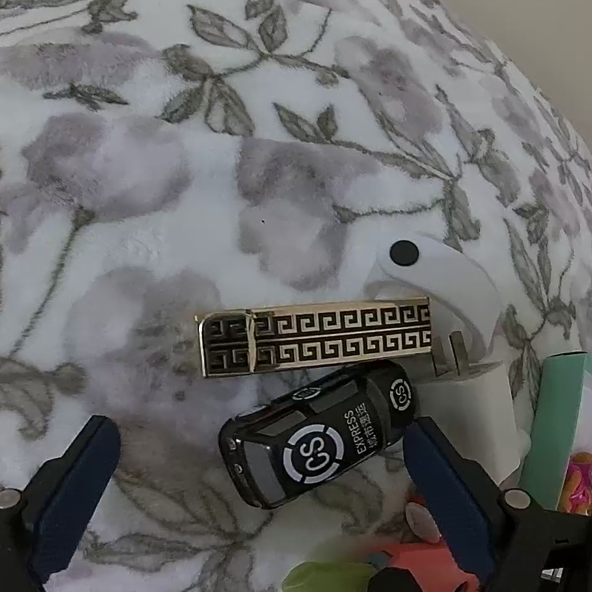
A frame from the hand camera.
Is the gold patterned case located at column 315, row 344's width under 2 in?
yes
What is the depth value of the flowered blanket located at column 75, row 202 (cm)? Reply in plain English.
In camera coordinates, the flowered blanket located at column 75, row 202 has a depth of 12.2 cm.
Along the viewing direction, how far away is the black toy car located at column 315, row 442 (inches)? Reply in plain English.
In camera coordinates, the black toy car located at column 315, row 442 has a depth of 4.2 in.
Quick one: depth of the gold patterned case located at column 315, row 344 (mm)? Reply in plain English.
Seen from the camera, the gold patterned case located at column 315, row 344 lies at a depth of 119 mm.
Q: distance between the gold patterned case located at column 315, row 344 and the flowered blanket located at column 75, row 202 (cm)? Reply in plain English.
In the real scene, the gold patterned case located at column 315, row 344 and the flowered blanket located at column 75, row 202 are separated by 9.8 cm, point to point.
